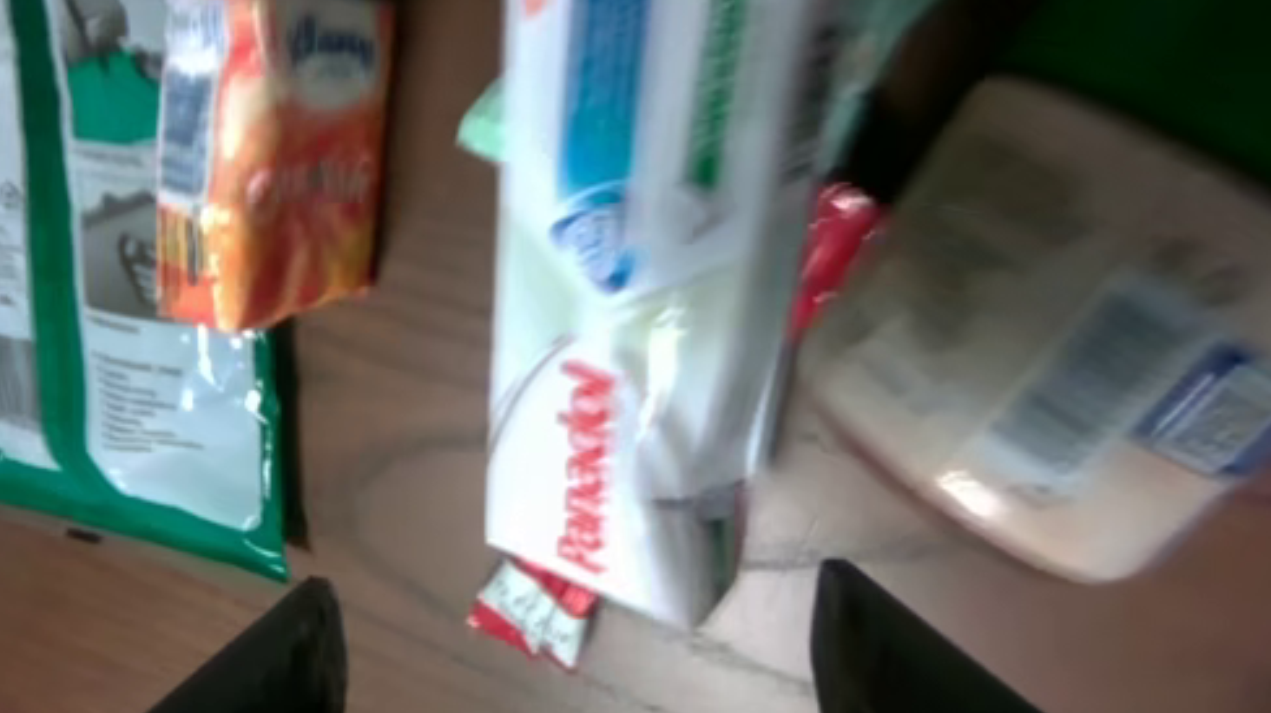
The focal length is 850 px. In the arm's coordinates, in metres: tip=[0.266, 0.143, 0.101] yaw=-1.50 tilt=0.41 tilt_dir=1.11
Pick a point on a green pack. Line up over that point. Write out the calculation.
Green pack: pixel (108, 402)
Going straight down, the gripper lands at: (680, 461)
Offset right in the picture ≈ -0.181 m
Offset up in the picture ≈ -0.021 m (measured in the arm's xy plane; from this camera angle, the point appears above the landing spot)
Picture right, in the arm's axes = (cos(yaw), sin(yaw)) = (cos(-1.50), sin(-1.50)) = (0.071, -0.997)
Picture up, in the arm's axes = (-sin(yaw), cos(yaw)) = (0.997, 0.071)
Move = offset right × picture right + offset up × picture up = -0.181 × (0.071, -0.997) + (-0.021) × (0.997, 0.071) = (-0.034, 0.179) m
Goal = tip + move = (0.266, 0.143) + (-0.034, 0.179) = (0.232, 0.322) m
Distance to move = √((-0.034)² + 0.179²) = 0.182 m
Lined up to begin with (within 0.02 m)? 0.182 ≥ 0.02, so no
